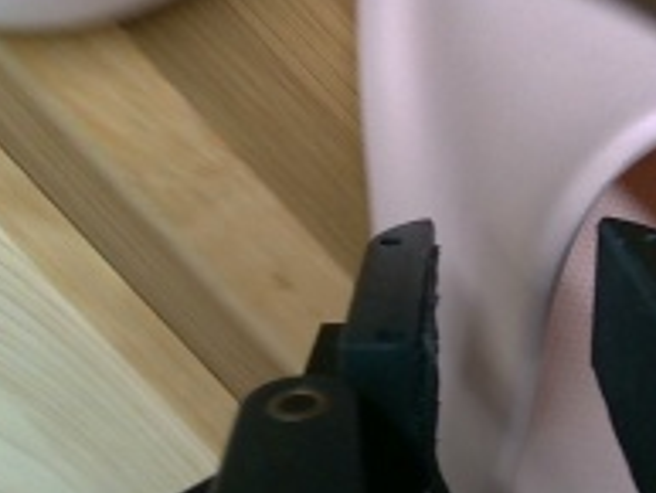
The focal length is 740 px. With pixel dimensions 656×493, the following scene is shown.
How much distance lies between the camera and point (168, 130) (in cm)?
15.3

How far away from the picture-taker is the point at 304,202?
15.6 cm

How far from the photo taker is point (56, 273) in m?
0.325

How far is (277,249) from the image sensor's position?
15.1 cm

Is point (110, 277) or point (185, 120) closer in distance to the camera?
point (185, 120)

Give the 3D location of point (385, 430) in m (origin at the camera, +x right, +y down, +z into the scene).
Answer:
(0.006, 0.019, 0.076)

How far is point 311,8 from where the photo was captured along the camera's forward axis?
175mm

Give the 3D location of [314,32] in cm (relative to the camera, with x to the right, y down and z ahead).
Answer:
(-0.3, -5.0, 17.3)

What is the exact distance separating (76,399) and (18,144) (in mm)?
111

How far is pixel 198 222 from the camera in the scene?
148 mm

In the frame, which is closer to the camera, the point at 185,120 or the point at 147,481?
the point at 185,120

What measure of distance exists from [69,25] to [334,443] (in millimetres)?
112

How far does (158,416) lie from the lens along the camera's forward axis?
0.320 metres

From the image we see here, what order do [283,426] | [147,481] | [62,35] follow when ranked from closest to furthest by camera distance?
[283,426], [62,35], [147,481]

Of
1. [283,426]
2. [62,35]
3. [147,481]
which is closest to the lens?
[283,426]

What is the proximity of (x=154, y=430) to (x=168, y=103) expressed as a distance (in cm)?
19.7

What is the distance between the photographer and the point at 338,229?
15.7cm

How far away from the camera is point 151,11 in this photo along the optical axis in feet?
0.525

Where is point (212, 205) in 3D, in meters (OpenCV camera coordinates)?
(-0.022, -0.008, 0.150)

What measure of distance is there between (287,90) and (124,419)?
0.197 m

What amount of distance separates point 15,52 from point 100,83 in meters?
0.015

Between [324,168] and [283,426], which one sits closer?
[283,426]
